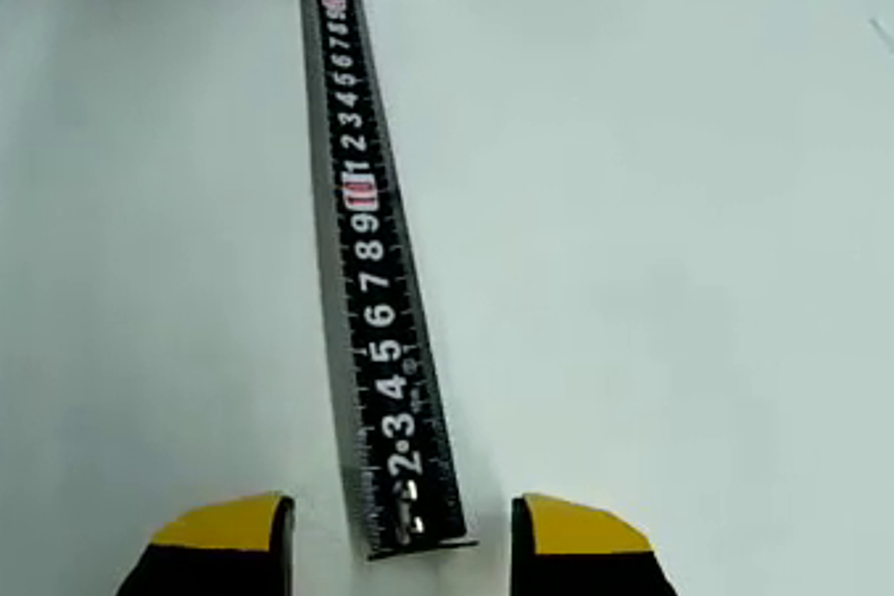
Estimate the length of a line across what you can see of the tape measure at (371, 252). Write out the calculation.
Actual size ≈ 2.7 cm
Edges: (322, 262), (410, 245)
Apparent size = √((410 − 322)² + (262 − 245)²) = 90 px
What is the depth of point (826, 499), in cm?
12.6
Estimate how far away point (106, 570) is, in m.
0.118
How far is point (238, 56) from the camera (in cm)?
21.2
